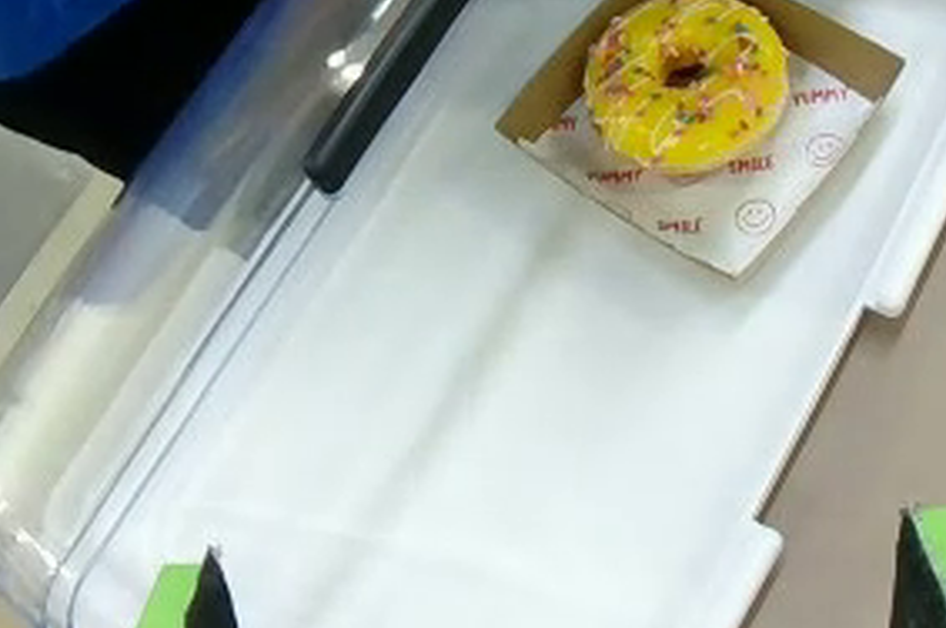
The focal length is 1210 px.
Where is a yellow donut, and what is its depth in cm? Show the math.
Pixel: (690, 75)
Opposite edges: (597, 125), (776, 36)
Apparent size = √((776 − 597)² + (125 − 36)²) = 200 px
Actual size ≈ 9.1 cm
Depth = focal length × actual size / apparent size = 1210 × 9.1 / 200 = 55.1 cm
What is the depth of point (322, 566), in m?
0.501
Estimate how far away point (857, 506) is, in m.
0.456
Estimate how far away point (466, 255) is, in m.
0.557
